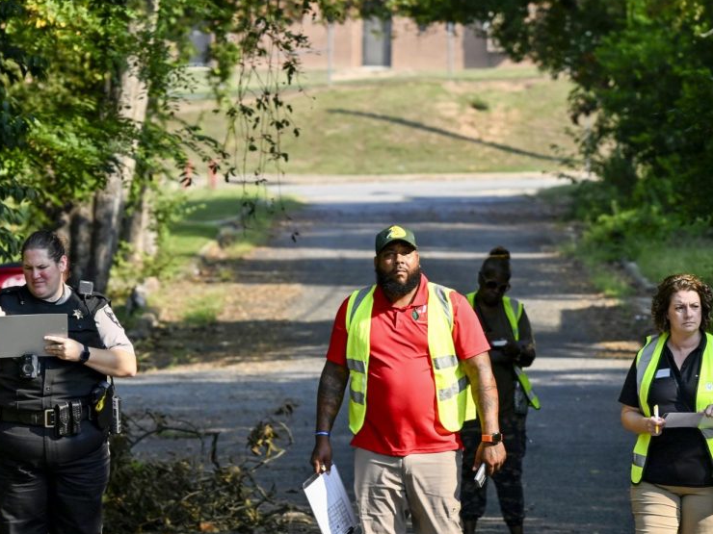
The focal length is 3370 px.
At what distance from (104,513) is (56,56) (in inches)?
433

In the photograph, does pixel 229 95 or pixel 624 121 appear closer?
pixel 624 121

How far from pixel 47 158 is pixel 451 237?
42416 mm

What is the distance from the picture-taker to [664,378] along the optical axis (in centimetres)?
1415

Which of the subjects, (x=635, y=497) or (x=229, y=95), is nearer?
(x=635, y=497)

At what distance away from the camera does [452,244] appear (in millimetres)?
67635

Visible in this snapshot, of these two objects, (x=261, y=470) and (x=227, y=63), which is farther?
(x=227, y=63)

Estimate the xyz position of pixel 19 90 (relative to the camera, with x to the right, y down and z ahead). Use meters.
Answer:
(-3.33, -1.75, 33.39)

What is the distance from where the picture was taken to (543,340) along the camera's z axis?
43.5 metres

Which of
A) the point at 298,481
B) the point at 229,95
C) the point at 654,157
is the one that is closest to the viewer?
the point at 298,481

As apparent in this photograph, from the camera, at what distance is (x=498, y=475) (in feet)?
65.7

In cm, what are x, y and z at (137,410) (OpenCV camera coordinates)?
(-205, 134, 3144)

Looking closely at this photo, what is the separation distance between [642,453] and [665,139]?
2383 centimetres

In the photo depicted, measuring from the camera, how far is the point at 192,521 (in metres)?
21.8

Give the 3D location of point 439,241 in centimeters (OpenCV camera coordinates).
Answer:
(170, -51, 6889)

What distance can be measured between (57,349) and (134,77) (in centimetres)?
2229

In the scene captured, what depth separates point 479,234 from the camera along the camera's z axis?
7326 cm

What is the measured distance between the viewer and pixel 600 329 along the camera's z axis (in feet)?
148

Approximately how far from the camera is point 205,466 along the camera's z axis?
86.0 feet

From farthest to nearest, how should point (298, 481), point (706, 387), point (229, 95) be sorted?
1. point (229, 95)
2. point (298, 481)
3. point (706, 387)

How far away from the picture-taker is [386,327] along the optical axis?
14732 millimetres

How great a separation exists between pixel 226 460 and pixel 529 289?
28739 mm

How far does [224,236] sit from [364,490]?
56.1m
